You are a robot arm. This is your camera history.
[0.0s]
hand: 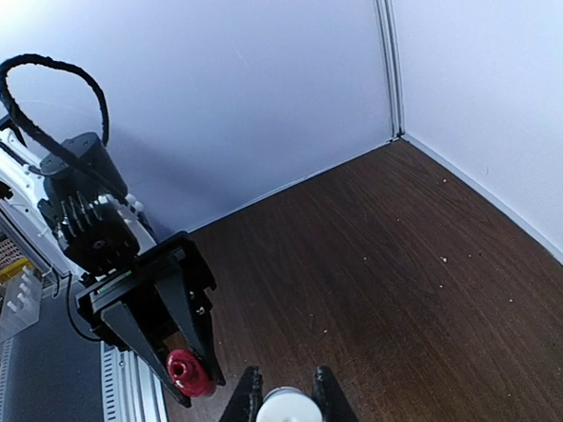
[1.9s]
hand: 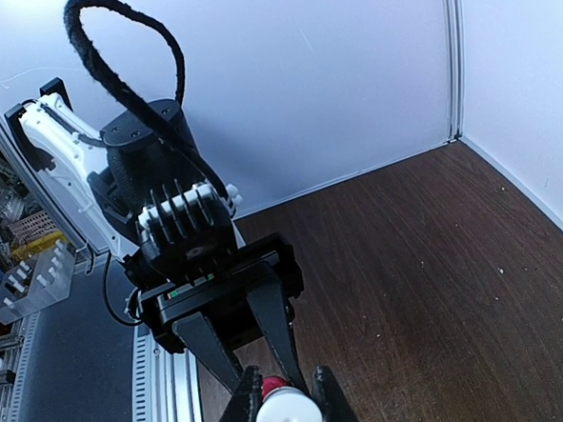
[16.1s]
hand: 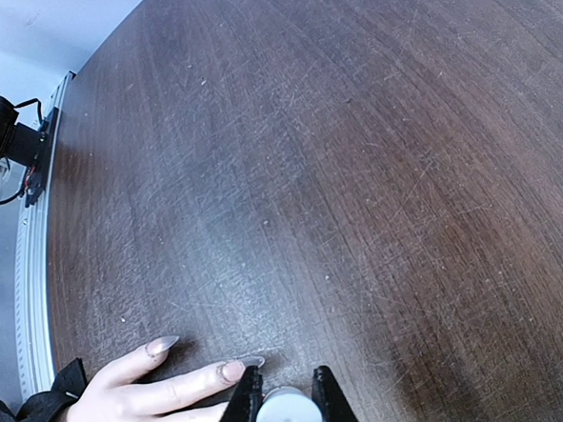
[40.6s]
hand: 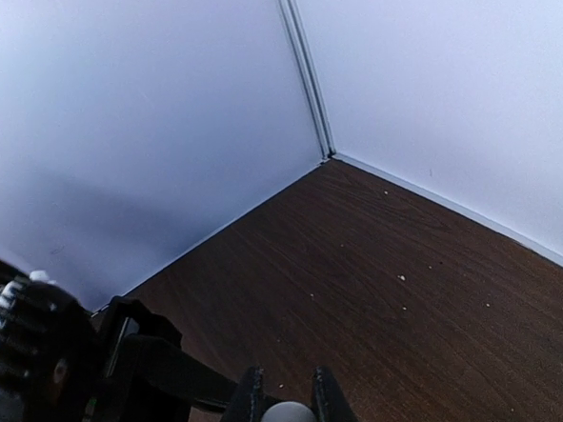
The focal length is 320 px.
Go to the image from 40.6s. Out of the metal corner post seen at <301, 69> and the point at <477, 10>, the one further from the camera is the metal corner post seen at <301, 69>.
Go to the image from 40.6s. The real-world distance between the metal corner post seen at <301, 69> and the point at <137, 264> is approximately 57.6 centimeters.
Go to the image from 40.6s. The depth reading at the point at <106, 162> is 54.9 centimeters.
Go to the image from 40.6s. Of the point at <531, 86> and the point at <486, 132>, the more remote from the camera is the point at <486, 132>.
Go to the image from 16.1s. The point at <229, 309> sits 16.8 centimeters from the camera.
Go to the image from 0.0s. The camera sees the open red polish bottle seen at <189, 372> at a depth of 15.8 centimeters.
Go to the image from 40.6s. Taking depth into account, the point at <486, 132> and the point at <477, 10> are 19.0 centimeters apart.
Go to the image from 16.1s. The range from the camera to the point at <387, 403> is 11.5 centimeters.
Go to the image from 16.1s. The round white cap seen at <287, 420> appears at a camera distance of 6.2 centimeters.
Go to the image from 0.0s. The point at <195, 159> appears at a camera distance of 69.4 centimeters.
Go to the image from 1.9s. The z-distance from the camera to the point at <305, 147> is 71.2 centimeters.
